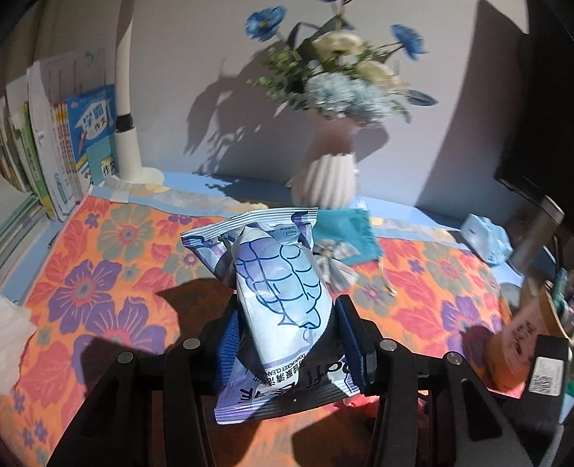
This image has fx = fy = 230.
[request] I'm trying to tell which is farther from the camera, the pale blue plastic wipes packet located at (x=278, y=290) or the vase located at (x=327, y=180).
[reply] the vase
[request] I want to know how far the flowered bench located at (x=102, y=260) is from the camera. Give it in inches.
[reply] about 9 in
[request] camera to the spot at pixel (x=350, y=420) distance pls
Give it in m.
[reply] about 0.15 m
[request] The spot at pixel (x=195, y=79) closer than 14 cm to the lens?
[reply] no
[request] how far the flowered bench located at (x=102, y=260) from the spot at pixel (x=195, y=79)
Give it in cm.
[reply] about 33 cm
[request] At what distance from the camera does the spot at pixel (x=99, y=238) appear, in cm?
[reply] about 25 cm
